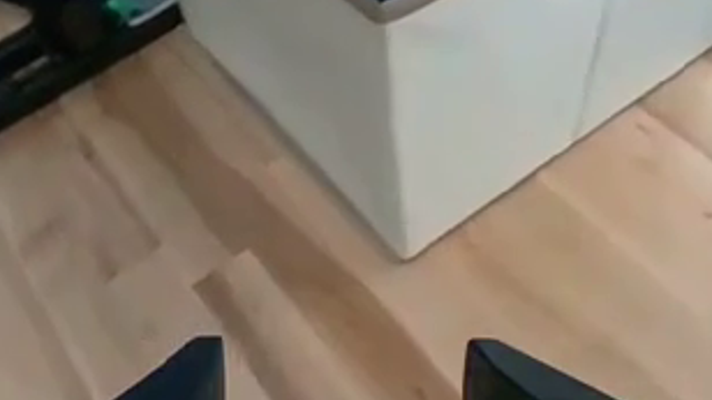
Query: What depth does the camera see point x=544, y=12 at?
Result: 0.374m
Query: What depth does the camera see point x=12, y=324 at?
Result: 0.479m
Query: What depth does the camera see point x=371, y=86 at?
Result: 0.352m
